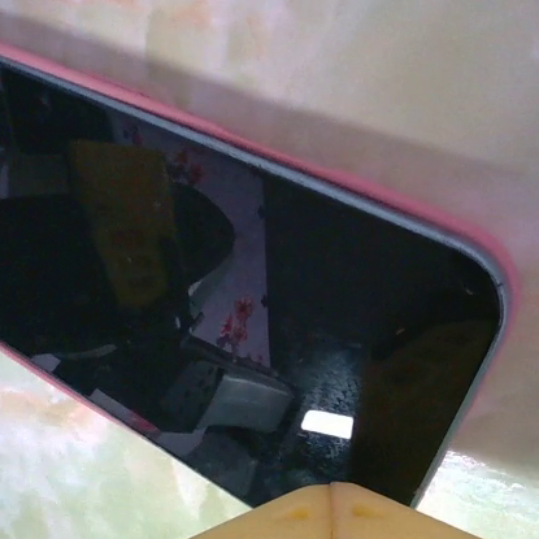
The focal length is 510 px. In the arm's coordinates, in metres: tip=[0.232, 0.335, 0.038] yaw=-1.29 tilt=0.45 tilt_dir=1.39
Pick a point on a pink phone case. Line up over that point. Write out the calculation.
Pink phone case: at (429, 214)
Spot straight below the gripper: (359, 469)
Offset right in the picture: about 0.012 m
Offset up in the picture: about 0.052 m
Picture right, in the arm's axes = (cos(yaw), sin(yaw)) = (cos(-1.29), sin(-1.29)) = (0.277, -0.961)
Picture up, in the arm's axes = (-sin(yaw), cos(yaw)) = (0.961, 0.277)
Move = offset right * picture right + offset up * picture up = 0.012 * (0.277, -0.961) + 0.052 * (0.961, 0.277) = (0.053, 0.003) m
Target = tip + move = (0.232, 0.335) + (0.053, 0.003) = (0.285, 0.338) m
Length of the move = sqrt(0.053^2 + 0.003^2) = 0.053 m
Already lined up (within 0.02 m)? 0.053 >= 0.02, so no
